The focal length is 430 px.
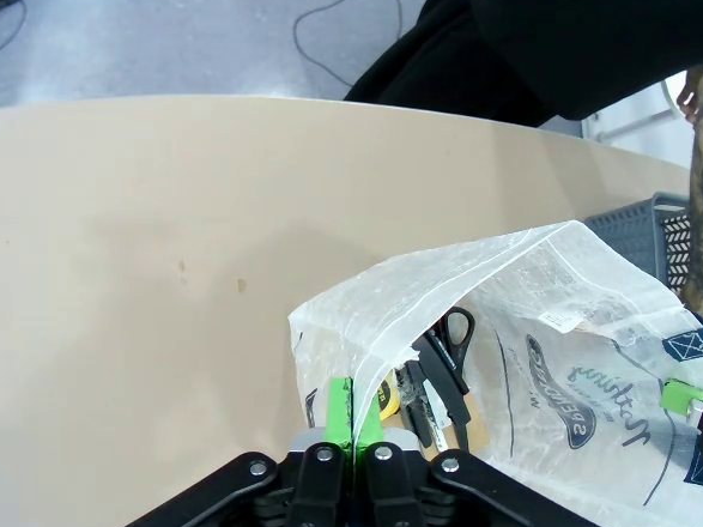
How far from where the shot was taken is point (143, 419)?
1.187 ft

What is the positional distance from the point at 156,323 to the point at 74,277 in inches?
3.67

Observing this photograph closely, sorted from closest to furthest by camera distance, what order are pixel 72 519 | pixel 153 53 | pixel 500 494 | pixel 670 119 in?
pixel 500 494 → pixel 72 519 → pixel 670 119 → pixel 153 53

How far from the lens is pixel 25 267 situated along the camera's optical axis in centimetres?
33.8

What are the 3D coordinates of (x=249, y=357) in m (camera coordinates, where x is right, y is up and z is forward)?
(-0.097, -0.089, 0.400)

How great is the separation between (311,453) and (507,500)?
0.163ft

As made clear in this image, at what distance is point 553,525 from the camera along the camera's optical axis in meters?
0.073

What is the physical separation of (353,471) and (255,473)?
0.029m

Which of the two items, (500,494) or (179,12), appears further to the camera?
(179,12)

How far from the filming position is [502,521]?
0.266 feet

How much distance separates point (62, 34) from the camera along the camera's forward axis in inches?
44.90

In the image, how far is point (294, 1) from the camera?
139.1cm

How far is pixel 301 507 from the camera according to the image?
8.2cm

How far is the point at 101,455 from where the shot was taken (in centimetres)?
34.3

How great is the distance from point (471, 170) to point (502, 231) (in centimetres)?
8.3

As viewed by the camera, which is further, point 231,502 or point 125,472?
point 125,472

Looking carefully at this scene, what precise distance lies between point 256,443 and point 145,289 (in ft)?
0.601

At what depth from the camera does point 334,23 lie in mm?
1429

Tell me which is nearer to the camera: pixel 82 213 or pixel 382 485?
pixel 382 485

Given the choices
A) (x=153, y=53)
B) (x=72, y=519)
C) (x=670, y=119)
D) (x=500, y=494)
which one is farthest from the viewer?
(x=153, y=53)

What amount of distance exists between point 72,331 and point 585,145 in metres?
0.685

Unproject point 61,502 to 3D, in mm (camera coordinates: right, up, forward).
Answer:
(-295, -237, 322)

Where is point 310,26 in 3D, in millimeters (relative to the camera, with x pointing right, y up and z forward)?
(-146, 850, 1401)
